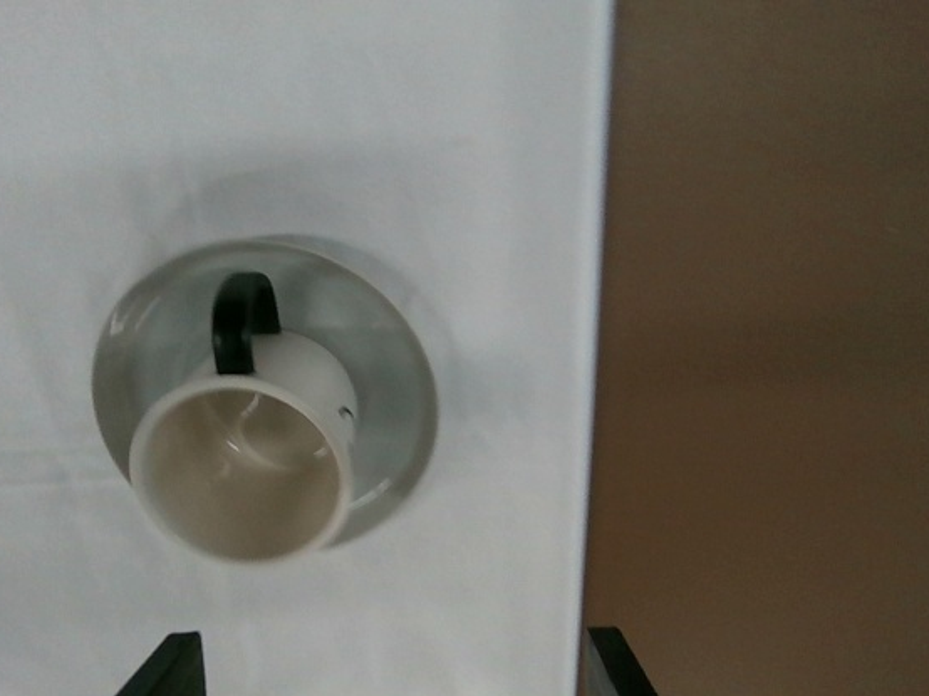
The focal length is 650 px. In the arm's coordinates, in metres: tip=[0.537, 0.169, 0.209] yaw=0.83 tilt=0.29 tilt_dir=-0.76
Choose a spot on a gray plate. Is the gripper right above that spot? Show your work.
Gray plate: at (386, 356)
Going straight down, the gripper lands at: (415, 369)
Offset right in the picture ≈ -0.015 m
Offset up in the picture ≈ 0.006 m
Picture right, in the arm's axes = (cos(yaw), sin(yaw)) = (cos(0.83), sin(0.83)) = (0.675, 0.738)
Picture up, in the arm's axes = (-sin(yaw), cos(yaw)) = (-0.738, 0.675)
Move = offset right × picture right + offset up × picture up = -0.015 × (0.675, 0.738) + 0.006 × (-0.738, 0.675) = (-0.015, -0.007) m
Goal = tip + move = (0.537, 0.169) + (-0.015, -0.007) = (0.522, 0.162) m
Length of the move = √((-0.015)² + (-0.007)²) = 0.017 m
Lined up (within 0.02 m)? 0.017 < 0.02, so yes
